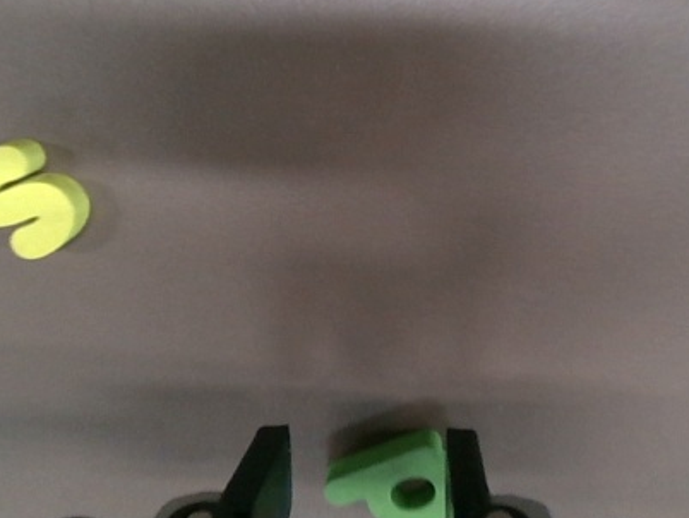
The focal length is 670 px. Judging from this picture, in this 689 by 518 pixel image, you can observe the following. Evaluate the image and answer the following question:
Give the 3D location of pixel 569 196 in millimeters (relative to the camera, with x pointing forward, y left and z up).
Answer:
(148, -52, 14)

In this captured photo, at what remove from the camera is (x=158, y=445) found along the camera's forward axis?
181 mm

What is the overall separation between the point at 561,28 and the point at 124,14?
0.092 meters

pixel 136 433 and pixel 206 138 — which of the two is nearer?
pixel 206 138

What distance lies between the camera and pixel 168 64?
0.475 ft

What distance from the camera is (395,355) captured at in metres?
0.167

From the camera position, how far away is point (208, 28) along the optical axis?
14.1cm

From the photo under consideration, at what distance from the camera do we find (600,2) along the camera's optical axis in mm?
132

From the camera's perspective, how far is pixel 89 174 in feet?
0.510

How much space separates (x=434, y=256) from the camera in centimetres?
15.6

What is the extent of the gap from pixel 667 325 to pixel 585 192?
0.136ft

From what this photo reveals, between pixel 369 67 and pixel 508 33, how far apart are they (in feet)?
0.100

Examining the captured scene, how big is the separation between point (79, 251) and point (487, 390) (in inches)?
4.12

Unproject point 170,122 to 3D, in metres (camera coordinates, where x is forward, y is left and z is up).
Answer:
(0.150, 0.038, 0.030)

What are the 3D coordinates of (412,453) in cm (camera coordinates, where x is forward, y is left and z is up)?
(16.7, -1.7, -4.9)

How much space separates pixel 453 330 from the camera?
0.163m

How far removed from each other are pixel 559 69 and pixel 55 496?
0.170 metres

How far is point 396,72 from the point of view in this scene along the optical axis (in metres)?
0.141

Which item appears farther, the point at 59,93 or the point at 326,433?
the point at 326,433

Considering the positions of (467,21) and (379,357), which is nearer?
(467,21)
